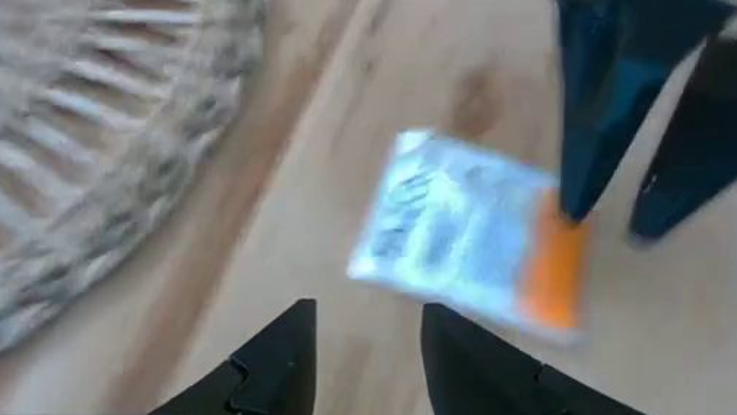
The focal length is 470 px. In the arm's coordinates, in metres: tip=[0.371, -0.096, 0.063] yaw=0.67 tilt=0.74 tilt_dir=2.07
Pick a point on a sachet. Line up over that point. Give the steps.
Sachet: at (464, 238)
Where the gripper would land: (342, 360)
Offset right in the picture ≈ 0.046 m
Offset up in the picture ≈ 0.045 m
Picture right, in the arm's axes = (cos(yaw), sin(yaw)) = (cos(0.67), sin(0.67)) = (0.784, 0.621)
Picture up, in the arm's axes = (-sin(yaw), cos(yaw)) = (-0.621, 0.784)
Move = offset right · picture right + offset up · picture up = 0.046 · (0.784, 0.621) + 0.045 · (-0.621, 0.784) = (0.008, 0.064) m
Target = tip + move = (0.371, -0.096) + (0.008, 0.064) = (0.379, -0.032) m
Distance to move = √(0.008² + 0.064²) = 0.064 m
Lined up already (within 0.02 m)? 0.064 ≥ 0.02, so no
